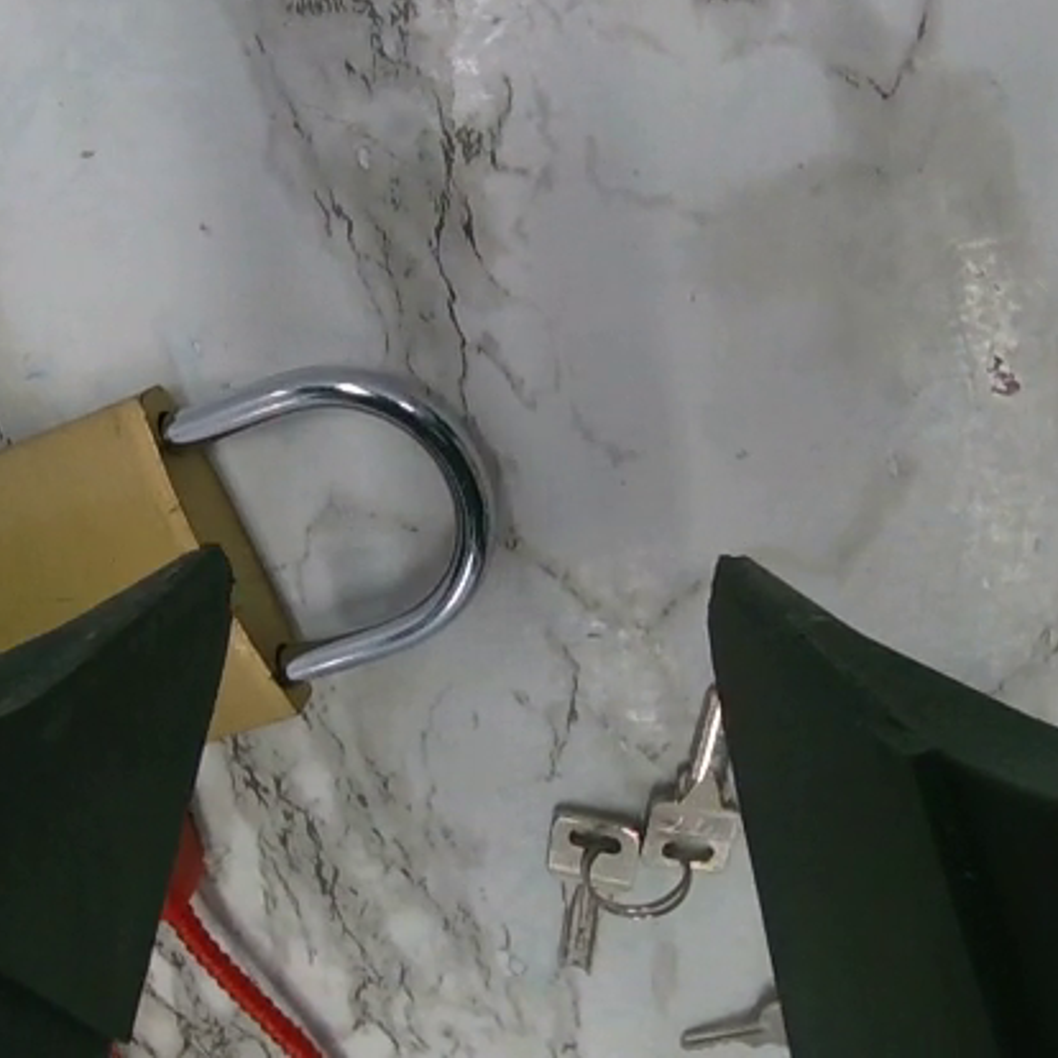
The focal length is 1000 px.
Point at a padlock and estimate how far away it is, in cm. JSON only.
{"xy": [42, 527], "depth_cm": 18.0}
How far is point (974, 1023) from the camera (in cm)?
6.9
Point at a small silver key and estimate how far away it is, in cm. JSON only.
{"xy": [583, 829], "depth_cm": 20.2}
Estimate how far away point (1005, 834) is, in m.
0.061
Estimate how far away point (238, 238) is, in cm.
17.5
